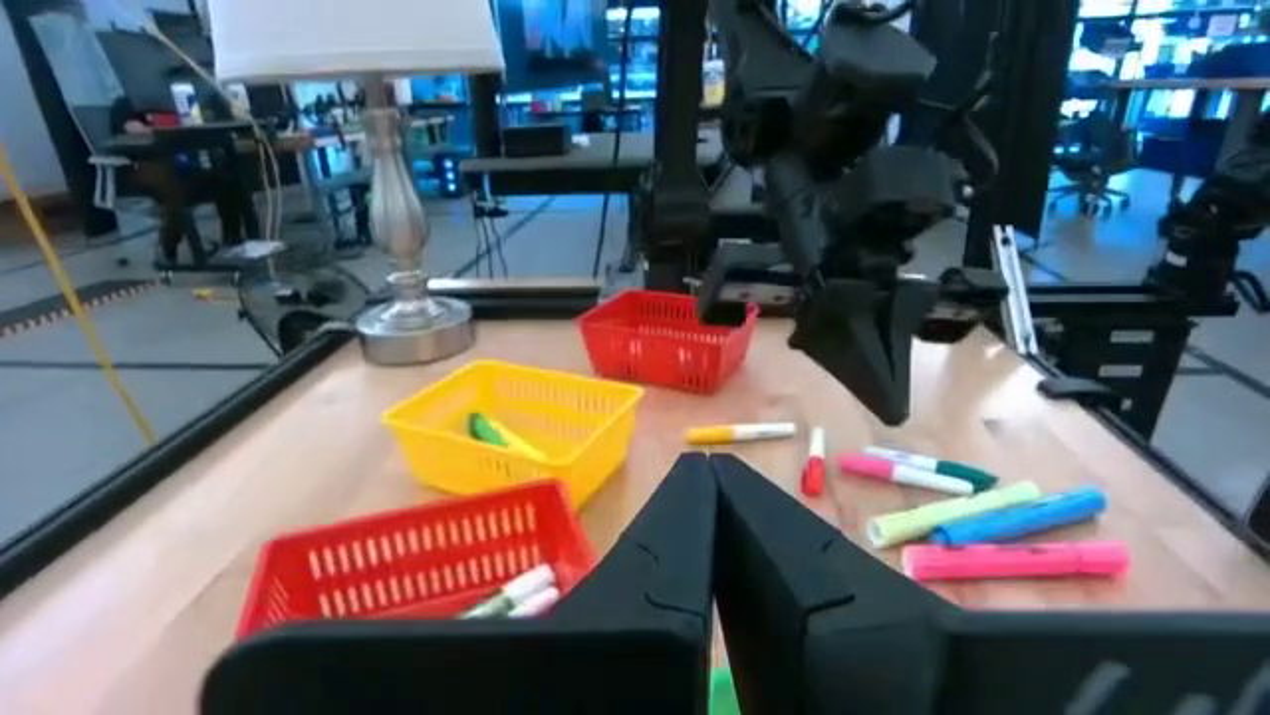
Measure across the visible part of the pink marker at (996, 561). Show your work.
Real size ≈ 12.1 cm
Edge pixels: (901, 563), (1128, 560)
Apparent size = √((1128 − 901)² + (563 − 560)²) = 227 px
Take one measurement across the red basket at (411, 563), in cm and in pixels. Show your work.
Real size ≈ 15.4 cm
Edge pixels: (246, 600), (582, 531)
Apparent size = √((582 − 246)² + (600 − 531)²) = 343 px
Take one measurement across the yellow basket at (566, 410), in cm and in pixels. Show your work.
Real size ≈ 17.1 cm
Edge pixels: (386, 411), (626, 453)
Apparent size = √((626 − 386)² + (453 − 411)²) = 244 px
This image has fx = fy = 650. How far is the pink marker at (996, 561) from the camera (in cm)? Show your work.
Distance = focal length × real size ÷ apparent size = 650 × 12.1 ÷ 227 = 34.6 cm
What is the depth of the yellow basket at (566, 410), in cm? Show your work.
Distance = focal length × real size ÷ apparent size = 650 × 17.1 ÷ 244 = 45.6 cm
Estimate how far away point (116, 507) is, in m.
0.442
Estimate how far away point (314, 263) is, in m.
3.431
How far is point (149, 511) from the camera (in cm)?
44.6
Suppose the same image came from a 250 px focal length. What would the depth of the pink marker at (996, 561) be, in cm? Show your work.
Distance = focal length × real size ÷ apparent size = 250 × 12.1 ÷ 227 = 13.3 cm
